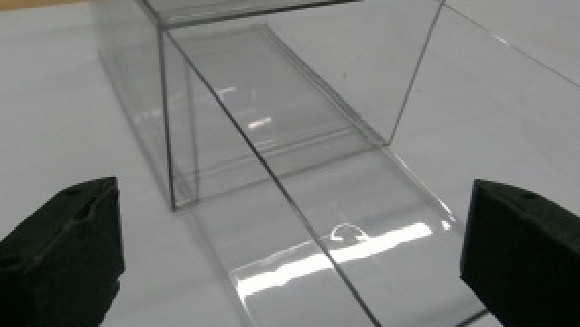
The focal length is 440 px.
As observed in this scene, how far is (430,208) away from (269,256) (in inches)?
4.23

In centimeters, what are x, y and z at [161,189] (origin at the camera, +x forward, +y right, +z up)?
(25.7, -7.7, -1.6)

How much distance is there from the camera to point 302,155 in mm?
295

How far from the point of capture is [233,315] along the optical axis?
0.206 metres

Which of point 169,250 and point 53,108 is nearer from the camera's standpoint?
point 169,250

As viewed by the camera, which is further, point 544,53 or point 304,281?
point 544,53

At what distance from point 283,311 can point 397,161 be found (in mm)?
139

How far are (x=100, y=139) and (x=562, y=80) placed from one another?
0.393m

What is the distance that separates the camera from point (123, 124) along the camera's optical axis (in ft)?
0.967

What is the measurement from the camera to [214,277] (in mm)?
220

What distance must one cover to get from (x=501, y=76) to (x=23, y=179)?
0.387 metres

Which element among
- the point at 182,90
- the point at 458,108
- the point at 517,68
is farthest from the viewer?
the point at 517,68

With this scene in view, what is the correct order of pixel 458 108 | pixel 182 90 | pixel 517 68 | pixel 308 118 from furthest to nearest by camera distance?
pixel 517 68 → pixel 458 108 → pixel 308 118 → pixel 182 90

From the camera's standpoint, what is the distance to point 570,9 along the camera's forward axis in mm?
546

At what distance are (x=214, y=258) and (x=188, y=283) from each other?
0.020 meters

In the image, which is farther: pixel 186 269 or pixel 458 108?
pixel 458 108

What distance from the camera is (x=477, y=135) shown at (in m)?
0.338

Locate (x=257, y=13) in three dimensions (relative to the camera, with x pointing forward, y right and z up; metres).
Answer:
(0.188, -0.014, 0.064)

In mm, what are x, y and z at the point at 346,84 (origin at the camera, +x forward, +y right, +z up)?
(271, 33, 48)

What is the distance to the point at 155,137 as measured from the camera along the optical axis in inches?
9.92

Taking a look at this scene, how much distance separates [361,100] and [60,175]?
7.52 inches

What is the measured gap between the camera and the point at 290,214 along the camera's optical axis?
0.257 metres

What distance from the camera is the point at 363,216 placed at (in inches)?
10.39
